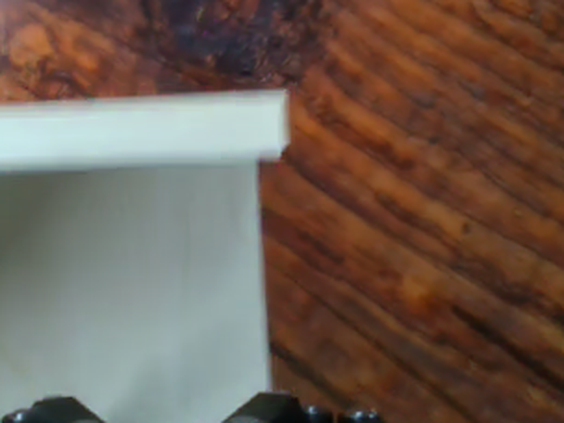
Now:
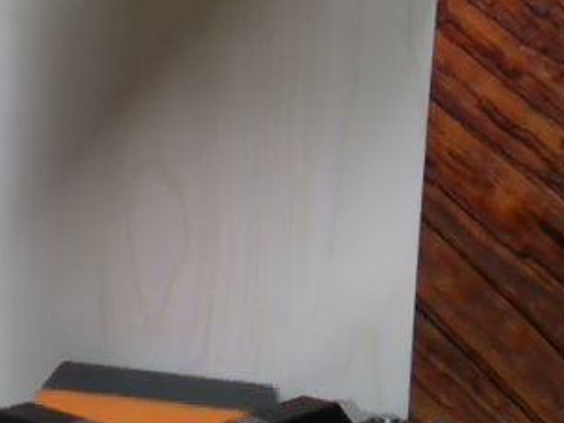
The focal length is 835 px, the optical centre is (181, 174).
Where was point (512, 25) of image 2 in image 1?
[400, 118]
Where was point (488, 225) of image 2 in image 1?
[402, 316]
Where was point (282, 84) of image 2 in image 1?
[108, 268]
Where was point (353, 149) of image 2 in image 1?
[183, 325]
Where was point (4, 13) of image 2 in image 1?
out of view
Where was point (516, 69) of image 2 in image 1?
[408, 160]
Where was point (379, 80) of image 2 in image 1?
[200, 256]
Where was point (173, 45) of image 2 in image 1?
out of view
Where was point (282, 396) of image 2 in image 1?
out of view
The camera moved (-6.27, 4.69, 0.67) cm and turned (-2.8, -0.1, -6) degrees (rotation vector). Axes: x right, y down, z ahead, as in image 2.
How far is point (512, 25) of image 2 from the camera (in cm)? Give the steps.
In image 1: (400, 118)
Lens distortion: small
With the camera's turn undone = (400, 118) rotated by (2.8, 0.1, 6) degrees = (409, 100)
Disparity in x = 409 - 512 = -103 px
Pixels from centre = 409 - 181 = 228 px
Depth = (focal length * move right - pixels from centre * move ahead) / disparity = (835 * (-6.27) - 228 * 0.67) / (-103) = (-5235.45 - 152.76) / (-103) = -5388.21 / (-103) = 52.3 cm
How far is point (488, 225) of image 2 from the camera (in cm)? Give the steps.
In image 1: (402, 316)
Lens distortion: small
With the camera's turn undone = (402, 316) rotated by (2.8, 0.1, 6) degrees = (388, 297)
Disparity in x = 388 - 488 = -100 px
Pixels from centre = 388 - 181 = 207 px
Depth = (focal length * move right - pixels from centre * move ahead) / disparity = (835 * (-6.27) - 207 * 0.67) / (-100) = (-5235.45 - 138.69) / (-100) = -5374.14 / (-100) = 53.7 cm
